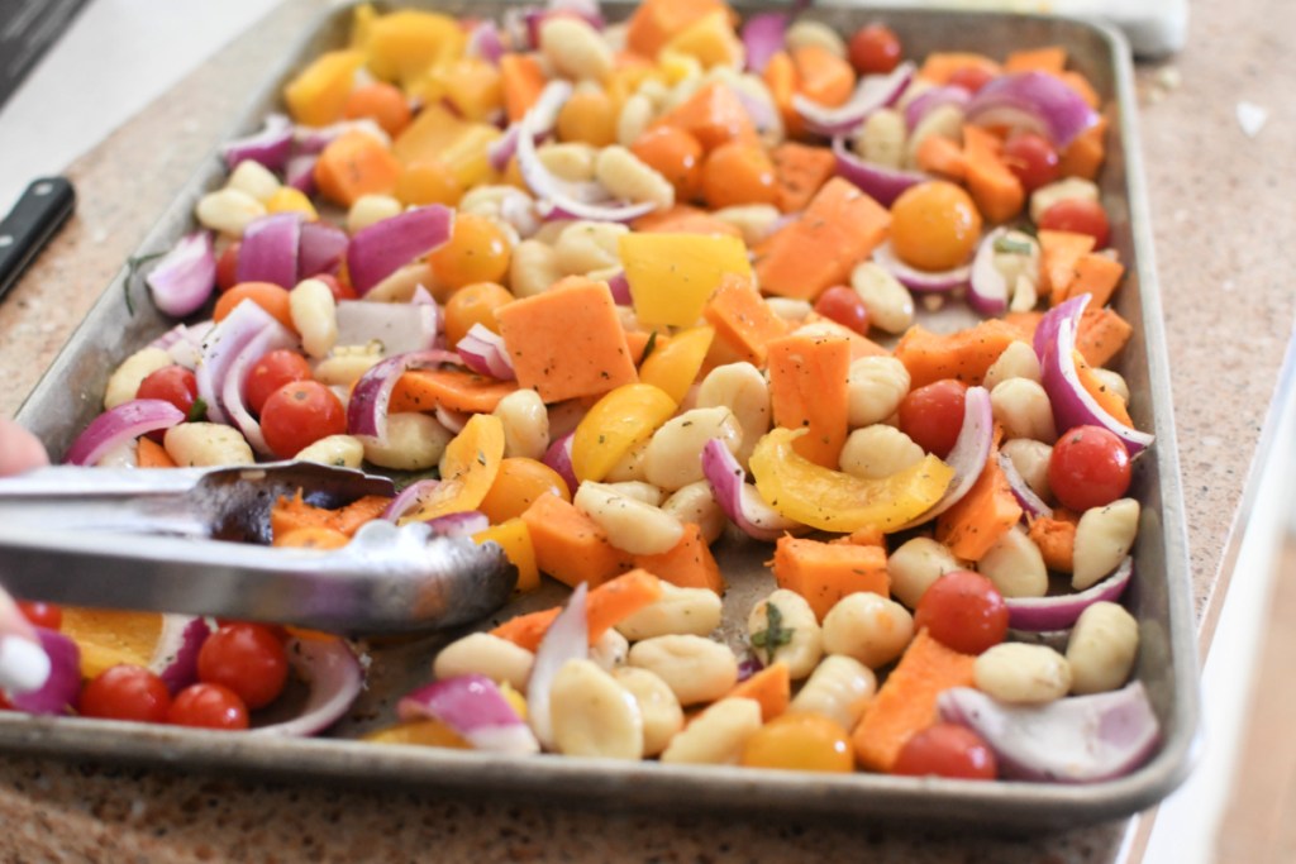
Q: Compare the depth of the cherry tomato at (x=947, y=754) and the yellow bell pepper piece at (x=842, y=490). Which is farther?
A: yellow bell pepper piece
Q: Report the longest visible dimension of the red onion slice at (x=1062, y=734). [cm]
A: 5.8
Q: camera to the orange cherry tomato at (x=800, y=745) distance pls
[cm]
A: 54.8
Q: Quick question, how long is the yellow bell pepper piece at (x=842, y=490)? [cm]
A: 5.6
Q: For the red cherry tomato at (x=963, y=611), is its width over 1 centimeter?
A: Yes.
